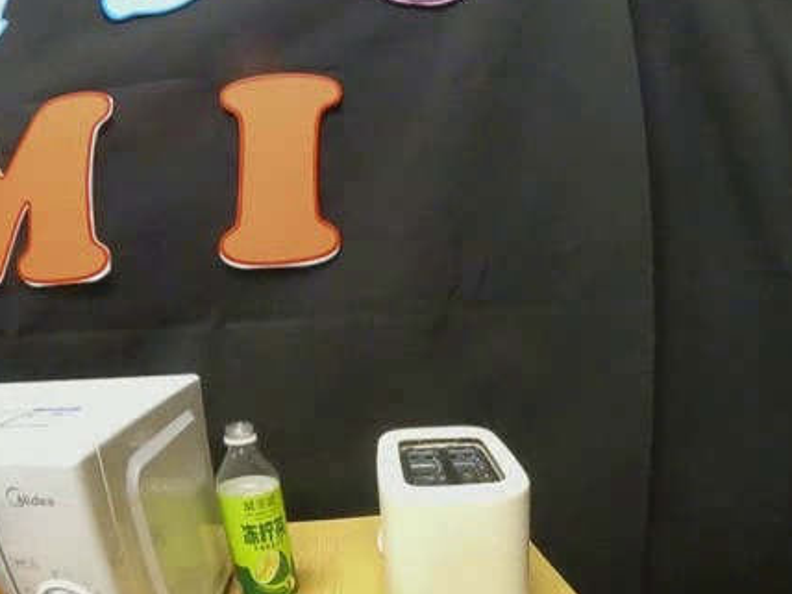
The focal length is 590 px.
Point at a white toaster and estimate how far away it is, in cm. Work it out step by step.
Position in the image: (452, 532)
Edge pixels: (378, 532), (530, 532)
Span in pixels = 530 - 378 = 152 px
Physical span ≈ 12.2 cm
Depth = focal length · physical span / span in pixels = 590 · 12.2 / 152 = 47.4 cm
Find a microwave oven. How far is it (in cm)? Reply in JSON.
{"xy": [21, 511], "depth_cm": 26.9}
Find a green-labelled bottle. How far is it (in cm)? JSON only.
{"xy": [254, 520], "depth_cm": 50.1}
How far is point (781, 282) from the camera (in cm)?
68.3
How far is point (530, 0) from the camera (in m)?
0.793
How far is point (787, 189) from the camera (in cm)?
65.9
